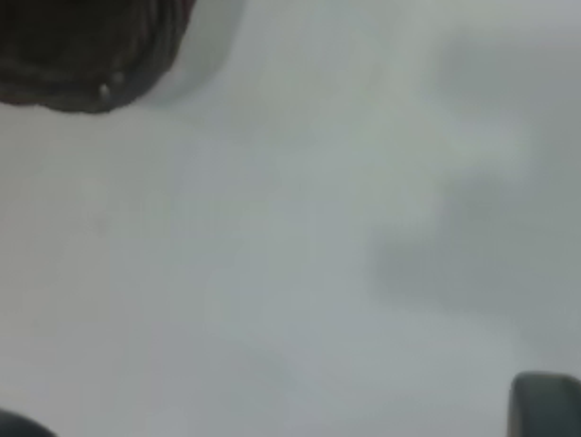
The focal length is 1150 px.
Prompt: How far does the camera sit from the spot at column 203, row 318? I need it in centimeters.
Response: Around 49.1 centimeters.

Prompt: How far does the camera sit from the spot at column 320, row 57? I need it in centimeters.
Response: Around 47.5 centimeters.

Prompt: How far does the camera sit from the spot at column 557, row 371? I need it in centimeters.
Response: Around 48.1 centimeters.

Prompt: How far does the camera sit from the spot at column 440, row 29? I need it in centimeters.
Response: Around 47.0 centimeters.

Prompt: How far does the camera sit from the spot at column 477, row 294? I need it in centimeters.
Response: Around 48.0 centimeters.

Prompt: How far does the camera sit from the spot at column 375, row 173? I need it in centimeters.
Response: Around 47.9 centimeters.

